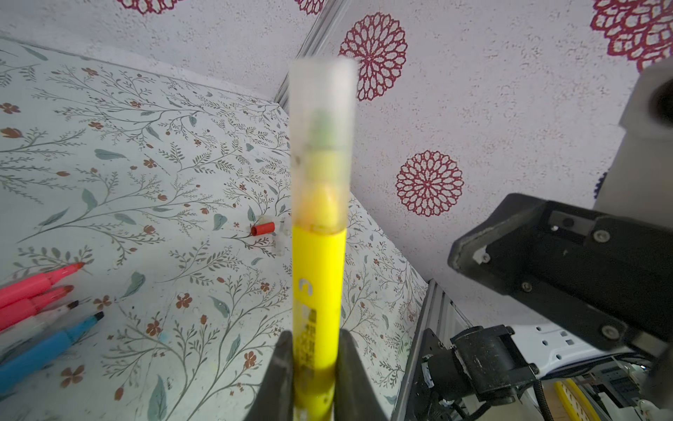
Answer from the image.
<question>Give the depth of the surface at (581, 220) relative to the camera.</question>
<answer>14.4 cm</answer>
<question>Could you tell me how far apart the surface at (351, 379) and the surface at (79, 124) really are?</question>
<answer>43.8 cm</answer>
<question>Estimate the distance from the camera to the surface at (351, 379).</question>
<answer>6.4 cm</answer>
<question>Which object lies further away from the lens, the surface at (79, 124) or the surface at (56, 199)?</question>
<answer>the surface at (79, 124)</answer>
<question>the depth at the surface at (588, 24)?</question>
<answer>44.6 cm</answer>
